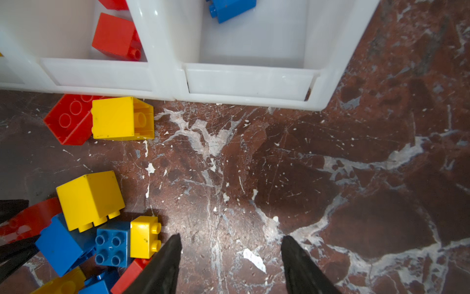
Looking down the gripper's axis, the fingertips are behind the blue lego at x=66, y=247 by 3.0 cm.
Aligning the claw with the blue brick at x=106, y=278 in the end effector's frame takes 12.2 cm to the left and 9.2 cm down.
Distance from the fingertips to the red lego at x=116, y=41: 19.1 cm.
